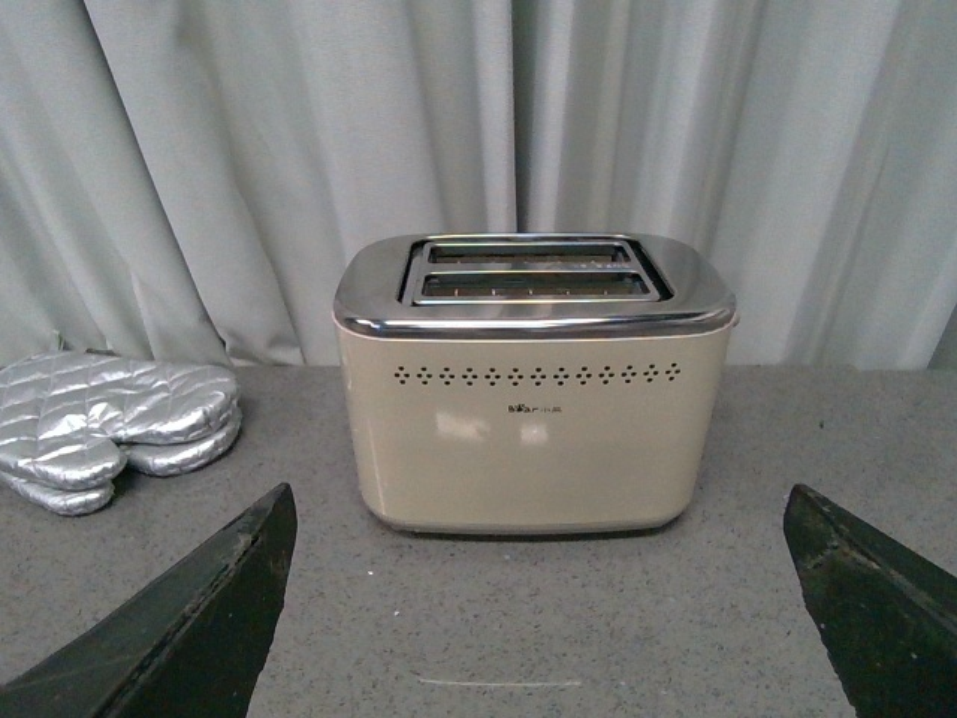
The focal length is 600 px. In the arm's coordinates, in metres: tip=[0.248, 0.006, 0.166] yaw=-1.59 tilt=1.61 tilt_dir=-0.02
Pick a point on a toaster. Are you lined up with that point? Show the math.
Toaster: at (533, 374)
Where the gripper would land if it went straight down: below the image
Error right in the image ≈ 0.019 m
Error up in the image ≈ 0.227 m
Image right, in the arm's axes = (cos(yaw), sin(yaw)) = (cos(-1.59), sin(-1.59)) = (-0.019, -1.000)
Image up, in the arm's axes = (-sin(yaw), cos(yaw)) = (1.000, -0.019)
Move = error right × image right + error up × image up = 0.019 × (-0.019, -1.000) + 0.227 × (1.000, -0.019) = (0.227, -0.023) m
Goal = tip + move = (0.248, 0.006) + (0.227, -0.023) = (0.475, -0.017) m
Distance to move = √(0.227² + (-0.023)²) = 0.228 m
Lined up (within 0.02 m)? 0.228 ≥ 0.02, so no
